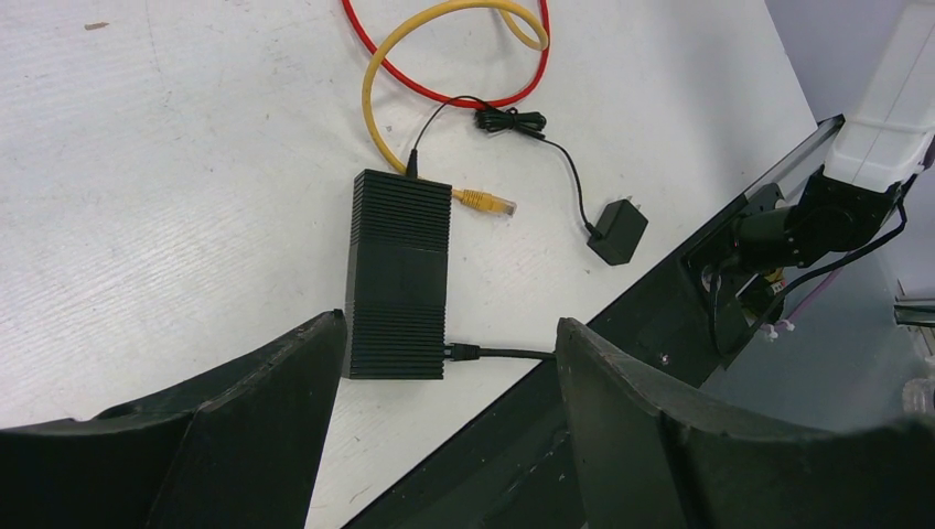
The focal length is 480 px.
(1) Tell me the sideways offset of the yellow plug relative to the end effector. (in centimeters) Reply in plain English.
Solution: About 1.6 centimeters to the right.
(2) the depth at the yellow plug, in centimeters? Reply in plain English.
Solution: 37.6 centimeters or so.
